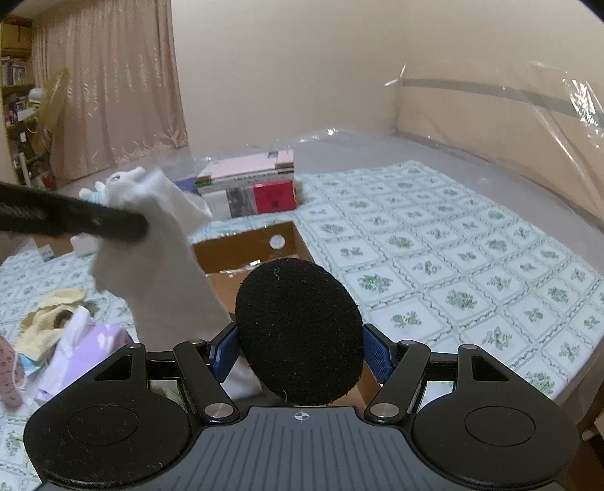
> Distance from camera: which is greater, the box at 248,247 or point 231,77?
point 231,77
